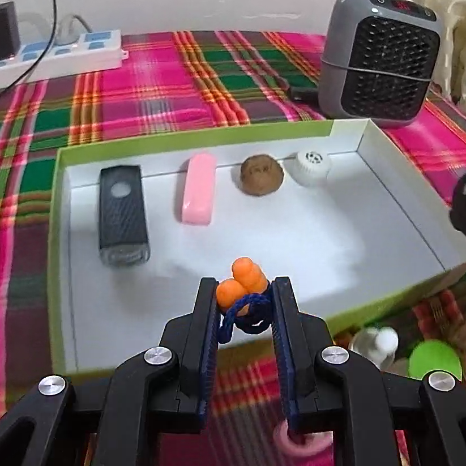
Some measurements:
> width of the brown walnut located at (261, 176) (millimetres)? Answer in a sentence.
The physical width of the brown walnut located at (261, 176) comes out to 30 mm.
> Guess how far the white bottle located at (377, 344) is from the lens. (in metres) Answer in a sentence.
The white bottle located at (377, 344) has a depth from the camera of 0.141 m.
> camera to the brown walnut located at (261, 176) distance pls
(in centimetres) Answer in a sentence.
Looking through the camera, the brown walnut located at (261, 176) is about 22.5 cm away.
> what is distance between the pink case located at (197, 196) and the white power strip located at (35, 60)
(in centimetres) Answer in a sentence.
The pink case located at (197, 196) and the white power strip located at (35, 60) sit about 28.1 cm from each other.
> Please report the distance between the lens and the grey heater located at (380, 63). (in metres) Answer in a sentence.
In this image, the depth of the grey heater located at (380, 63) is roughly 0.275 m.
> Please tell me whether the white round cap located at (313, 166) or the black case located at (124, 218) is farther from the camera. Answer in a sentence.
Measured from the camera, the farther of the white round cap located at (313, 166) and the black case located at (124, 218) is the white round cap.
